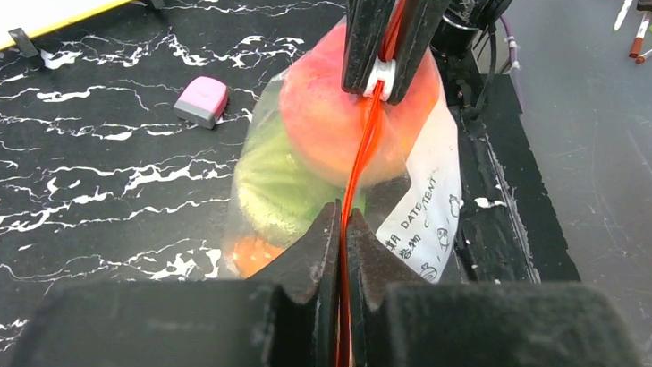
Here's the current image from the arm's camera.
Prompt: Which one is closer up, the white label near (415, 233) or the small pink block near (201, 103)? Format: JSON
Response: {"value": "white label"}

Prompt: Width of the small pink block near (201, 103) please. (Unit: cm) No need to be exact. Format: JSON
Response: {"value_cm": 5}

